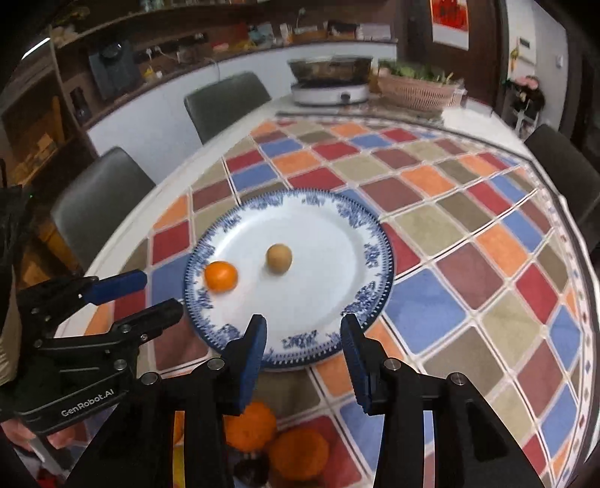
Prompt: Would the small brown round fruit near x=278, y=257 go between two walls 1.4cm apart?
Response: No

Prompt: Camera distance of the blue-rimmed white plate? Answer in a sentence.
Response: It's about 24cm away.

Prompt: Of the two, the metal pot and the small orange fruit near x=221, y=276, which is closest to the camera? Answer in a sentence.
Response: Pretty sure it's the small orange fruit.

